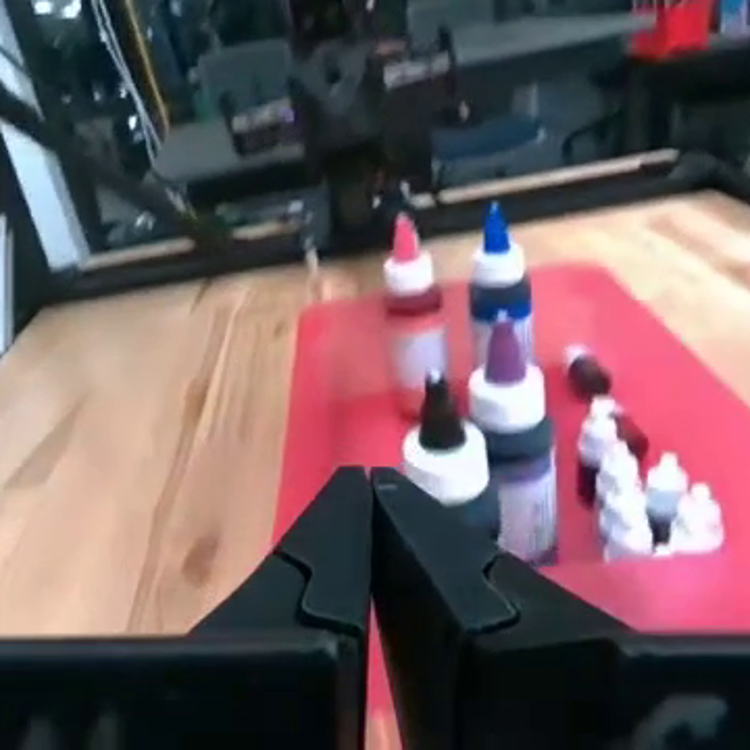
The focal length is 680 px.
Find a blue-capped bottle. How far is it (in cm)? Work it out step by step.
Location: (498, 282)
Endpoints: (472, 284), (530, 282)
Size in pixels = sqrt((530 - 472)**2 + (284 - 282)**2) = 58 px
Physical size ~ 3.1 cm
Depth = focal length * physical size / size in pixels = 680 * 3.1 / 58 = 36.3 cm
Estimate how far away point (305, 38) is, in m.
0.51
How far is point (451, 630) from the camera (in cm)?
6.4
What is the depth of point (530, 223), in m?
0.70
